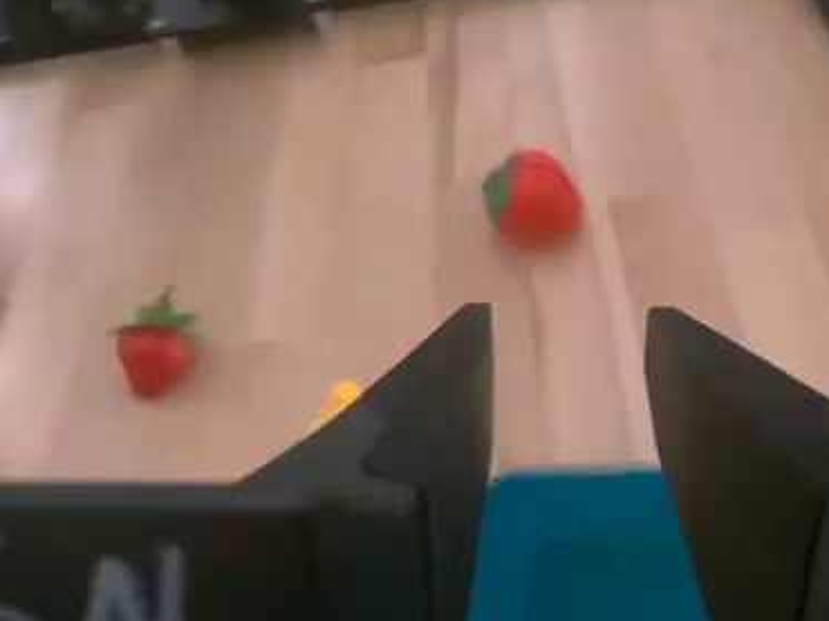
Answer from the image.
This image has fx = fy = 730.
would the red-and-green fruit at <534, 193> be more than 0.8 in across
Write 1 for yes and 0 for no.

1

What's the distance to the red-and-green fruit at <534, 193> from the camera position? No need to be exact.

~14 in.

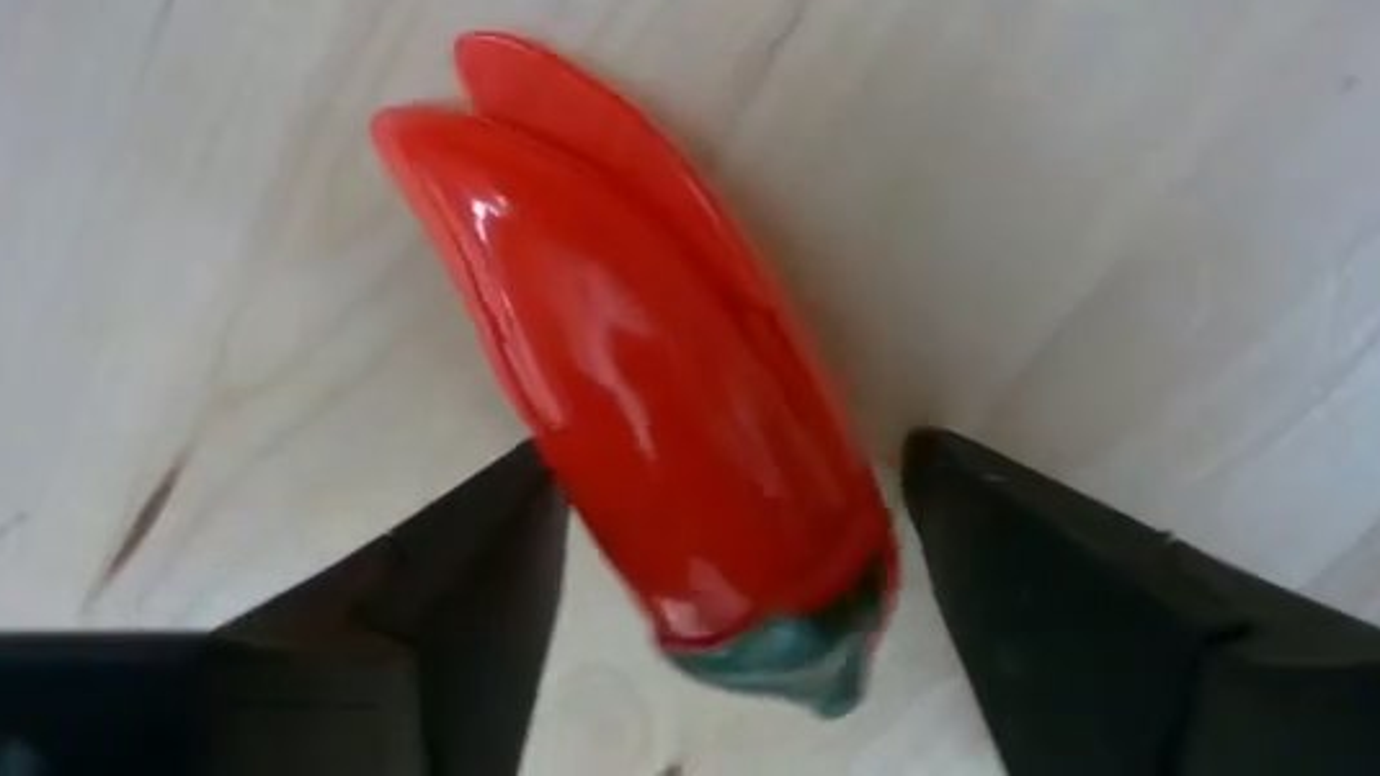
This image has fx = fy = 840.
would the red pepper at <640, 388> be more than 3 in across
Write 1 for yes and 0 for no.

0

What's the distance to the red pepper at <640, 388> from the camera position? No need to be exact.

~3 in.

